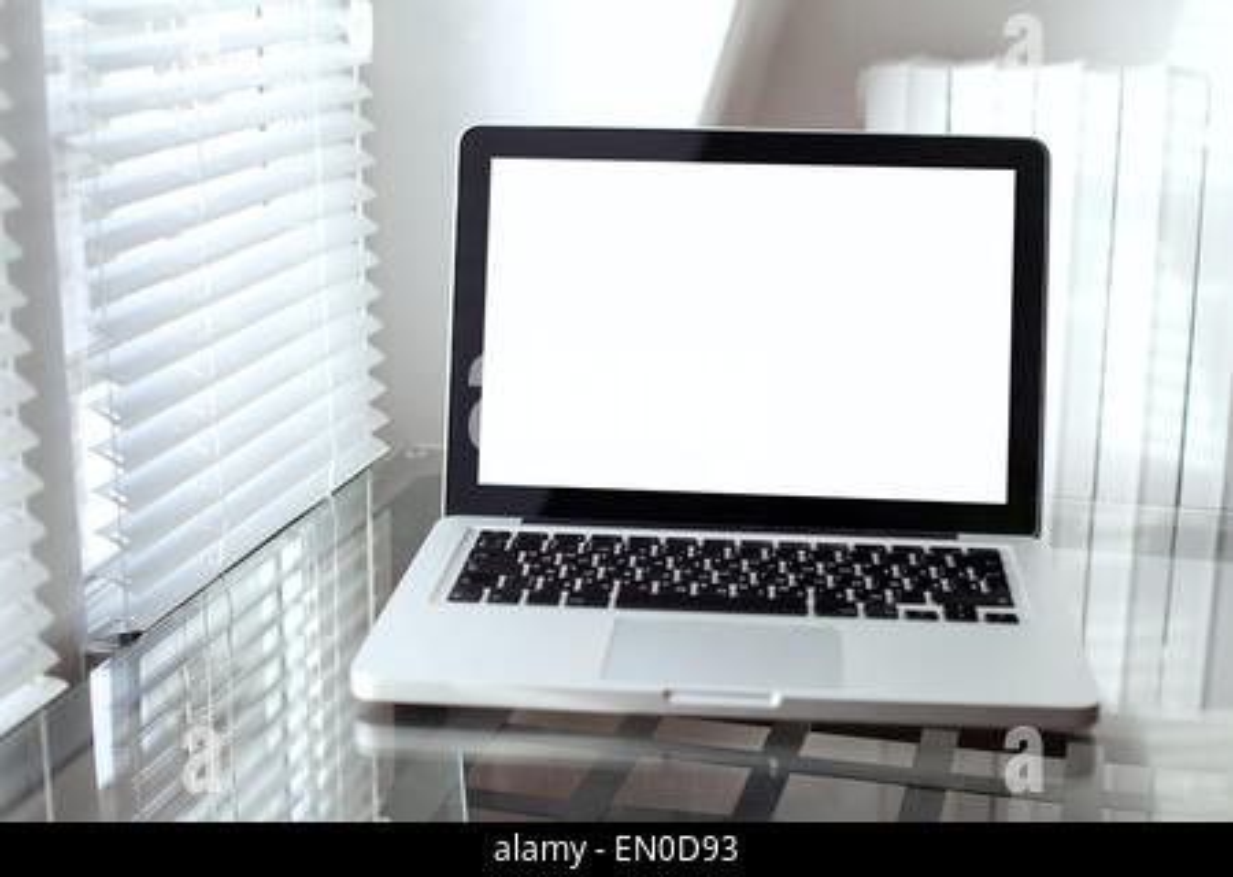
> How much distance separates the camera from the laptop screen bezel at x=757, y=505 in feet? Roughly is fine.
5 feet or so.
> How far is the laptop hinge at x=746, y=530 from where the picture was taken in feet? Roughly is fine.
Estimated at 5 feet.
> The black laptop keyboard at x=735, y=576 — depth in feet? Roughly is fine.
Maybe 4 feet.
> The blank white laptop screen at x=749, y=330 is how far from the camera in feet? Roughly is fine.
I'd say 5 feet.
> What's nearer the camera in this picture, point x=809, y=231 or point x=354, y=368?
Point x=809, y=231 is closest.
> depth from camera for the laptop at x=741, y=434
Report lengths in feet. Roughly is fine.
I'd estimate 5 feet.
